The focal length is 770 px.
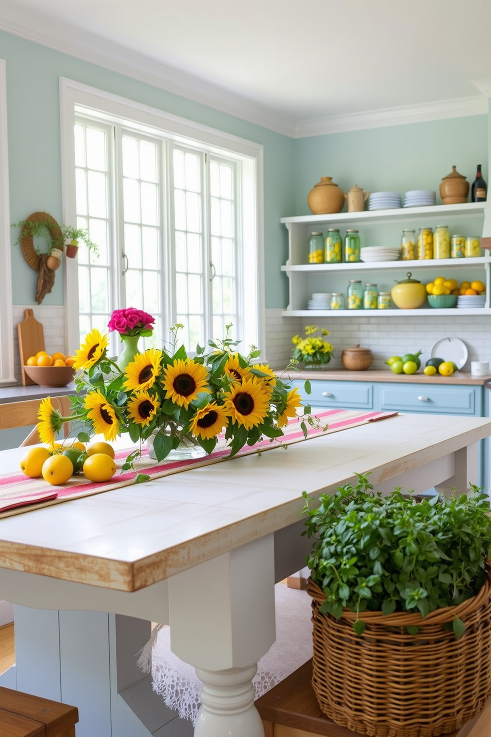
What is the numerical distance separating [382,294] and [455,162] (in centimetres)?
107

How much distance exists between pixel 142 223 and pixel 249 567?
384cm

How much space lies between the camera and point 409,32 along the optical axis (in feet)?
13.6

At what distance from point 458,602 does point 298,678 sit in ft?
1.37

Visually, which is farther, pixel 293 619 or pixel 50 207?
pixel 50 207

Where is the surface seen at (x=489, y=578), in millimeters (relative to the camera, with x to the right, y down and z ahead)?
(451, 387, 1425)

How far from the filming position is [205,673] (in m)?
1.33

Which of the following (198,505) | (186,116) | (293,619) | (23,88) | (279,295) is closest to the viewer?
(198,505)

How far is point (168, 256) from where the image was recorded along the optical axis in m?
5.06

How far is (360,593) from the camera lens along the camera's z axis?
128 centimetres

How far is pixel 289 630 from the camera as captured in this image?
8.71 ft

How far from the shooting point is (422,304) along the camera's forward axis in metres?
5.65

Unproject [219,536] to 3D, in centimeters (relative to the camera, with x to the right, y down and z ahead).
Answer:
(-4, 27, 123)

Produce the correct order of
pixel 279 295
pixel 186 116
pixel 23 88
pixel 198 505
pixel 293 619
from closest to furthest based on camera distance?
pixel 198 505 → pixel 293 619 → pixel 23 88 → pixel 186 116 → pixel 279 295

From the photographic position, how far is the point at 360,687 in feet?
4.35

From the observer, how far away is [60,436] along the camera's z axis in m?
3.37

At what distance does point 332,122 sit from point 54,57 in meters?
2.55

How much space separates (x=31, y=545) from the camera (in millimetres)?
1170

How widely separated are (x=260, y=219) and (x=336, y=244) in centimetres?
62

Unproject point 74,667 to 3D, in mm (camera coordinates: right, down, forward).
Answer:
(-433, 757, 1955)

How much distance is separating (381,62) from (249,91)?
39.0 inches

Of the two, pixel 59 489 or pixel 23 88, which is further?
pixel 23 88

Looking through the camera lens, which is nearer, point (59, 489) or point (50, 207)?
point (59, 489)
